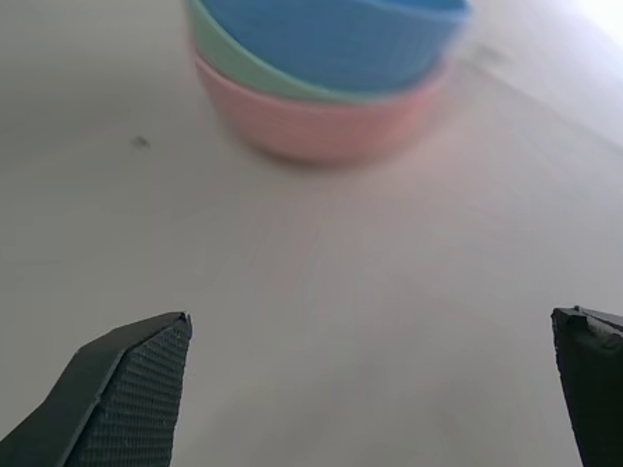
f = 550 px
Can you estimate how far the spot at pixel (259, 141) is from the spot at pixel (495, 45)?
A. 0.319m
B. 0.215m
B
How far into the scene is the spot at pixel (615, 60), counting from the camera?
A. 0.394m
B. 0.662m
A
need distance the spot at pixel (619, 187) to the spot at pixel (386, 113)
A. 0.272m
B. 0.146m
C. 0.042m
D. 0.078m
B
i need the depth for the spot at pixel (386, 113)
A. 0.259m
B. 1.253m
C. 0.741m
D. 0.438m
A
